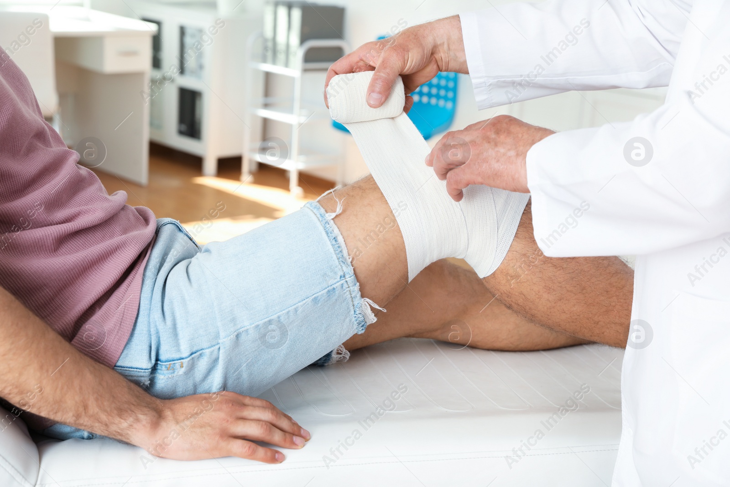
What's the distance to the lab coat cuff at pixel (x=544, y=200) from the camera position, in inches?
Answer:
50.5 inches.
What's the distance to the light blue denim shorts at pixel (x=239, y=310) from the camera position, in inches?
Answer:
52.1 inches.
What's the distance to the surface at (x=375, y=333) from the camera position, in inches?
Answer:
62.6 inches.
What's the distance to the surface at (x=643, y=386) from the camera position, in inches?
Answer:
51.9 inches.
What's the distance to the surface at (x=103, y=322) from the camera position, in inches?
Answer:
51.4 inches.
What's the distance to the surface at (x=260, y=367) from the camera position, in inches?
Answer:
53.7 inches.
